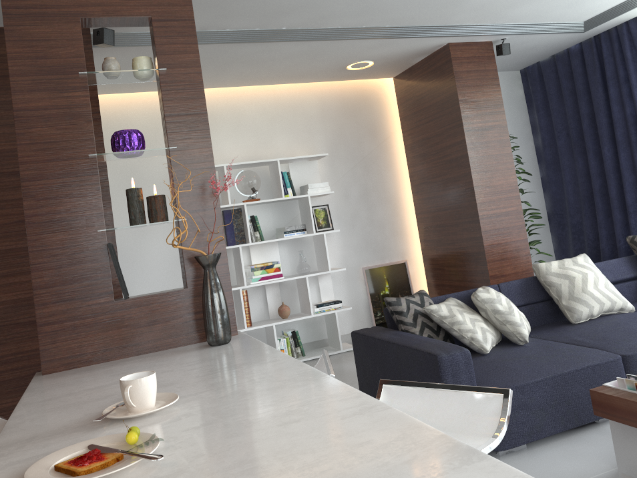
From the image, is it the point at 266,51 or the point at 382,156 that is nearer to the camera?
the point at 266,51

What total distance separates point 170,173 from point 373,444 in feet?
5.40

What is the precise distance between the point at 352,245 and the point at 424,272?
2.77 ft

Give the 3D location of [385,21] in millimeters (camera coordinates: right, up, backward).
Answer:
(488, 1579, -4156)

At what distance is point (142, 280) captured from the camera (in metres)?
5.15

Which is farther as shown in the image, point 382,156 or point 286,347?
point 382,156

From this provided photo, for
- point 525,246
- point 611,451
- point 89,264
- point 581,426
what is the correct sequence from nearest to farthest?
point 89,264 → point 611,451 → point 581,426 → point 525,246

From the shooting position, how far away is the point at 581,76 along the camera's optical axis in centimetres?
572

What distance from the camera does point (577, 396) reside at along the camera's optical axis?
2.88 m

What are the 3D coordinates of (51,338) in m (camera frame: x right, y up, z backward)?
(-0.98, -0.36, -2.19)

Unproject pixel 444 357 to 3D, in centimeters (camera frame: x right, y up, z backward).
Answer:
(56, -53, -271)

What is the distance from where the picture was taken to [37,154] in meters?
2.19

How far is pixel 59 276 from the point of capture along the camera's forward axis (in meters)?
2.20

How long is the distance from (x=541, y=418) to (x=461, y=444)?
205 centimetres

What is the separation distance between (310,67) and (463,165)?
158 cm

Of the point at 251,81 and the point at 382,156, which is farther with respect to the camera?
the point at 382,156

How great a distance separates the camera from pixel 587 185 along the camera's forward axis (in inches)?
234

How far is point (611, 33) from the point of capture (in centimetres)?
532

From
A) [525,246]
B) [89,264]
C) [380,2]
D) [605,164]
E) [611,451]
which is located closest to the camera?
[89,264]

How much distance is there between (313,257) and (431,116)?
5.68ft

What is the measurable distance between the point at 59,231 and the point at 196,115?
69cm

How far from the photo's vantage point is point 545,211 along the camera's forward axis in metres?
6.51

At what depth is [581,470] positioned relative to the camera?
99.5 inches
